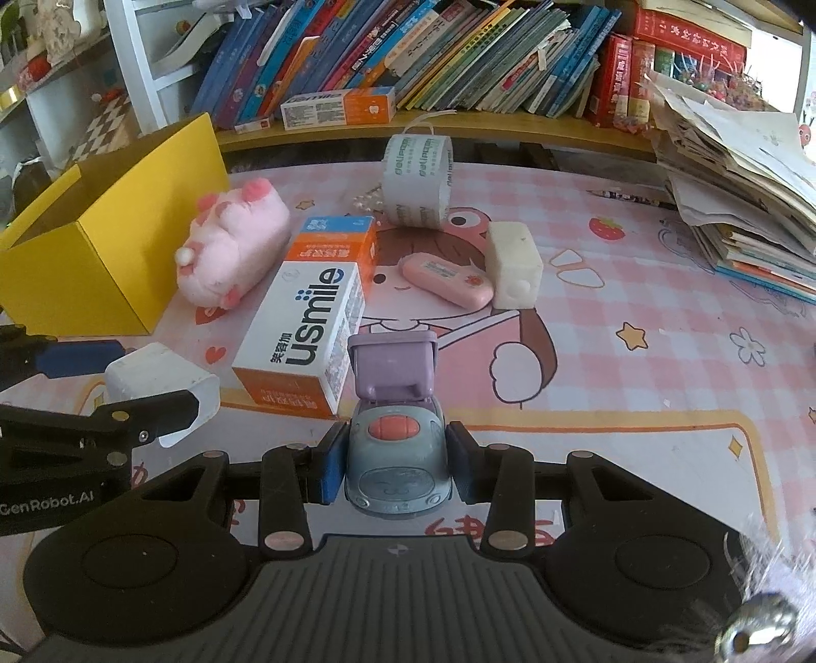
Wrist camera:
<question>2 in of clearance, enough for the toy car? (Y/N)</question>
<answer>Y</answer>
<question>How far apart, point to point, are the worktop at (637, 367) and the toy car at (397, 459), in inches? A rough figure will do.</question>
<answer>8</answer>
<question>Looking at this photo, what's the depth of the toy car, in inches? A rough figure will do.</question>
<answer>5</answer>
